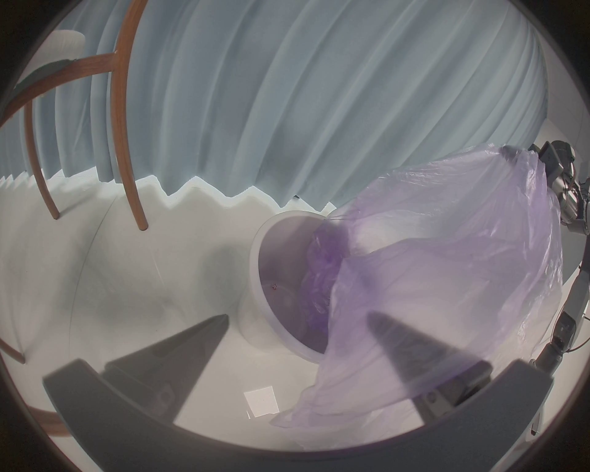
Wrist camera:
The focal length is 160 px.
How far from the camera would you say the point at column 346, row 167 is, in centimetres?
52.2 cm.
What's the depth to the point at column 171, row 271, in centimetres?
31.1 cm.
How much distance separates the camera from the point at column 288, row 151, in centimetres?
46.1 cm.
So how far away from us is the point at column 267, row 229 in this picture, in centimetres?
18.9 cm.
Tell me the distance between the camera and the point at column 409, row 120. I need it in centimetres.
43.2 cm.
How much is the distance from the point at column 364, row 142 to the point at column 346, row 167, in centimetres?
10.7 cm.
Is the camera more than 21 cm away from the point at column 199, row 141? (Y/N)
Y.
